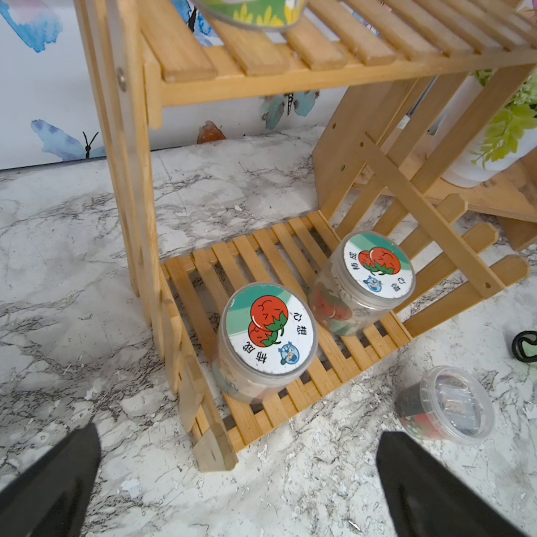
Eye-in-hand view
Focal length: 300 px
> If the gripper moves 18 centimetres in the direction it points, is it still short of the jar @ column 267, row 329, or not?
no
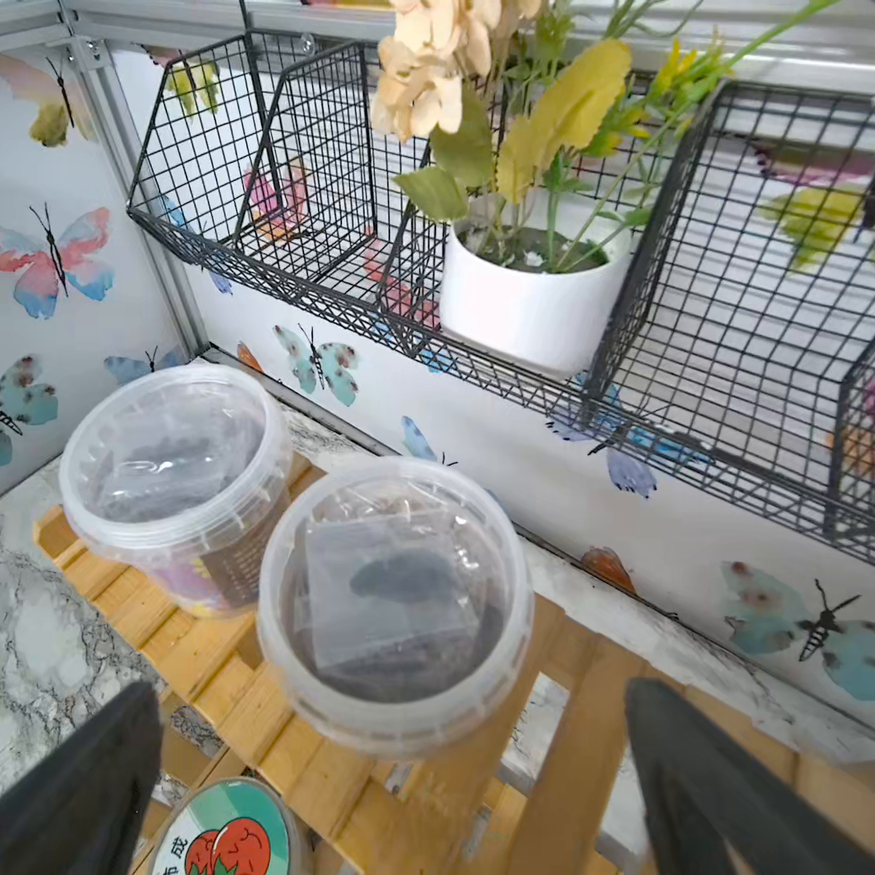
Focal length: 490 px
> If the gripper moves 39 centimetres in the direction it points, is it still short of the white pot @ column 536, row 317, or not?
no
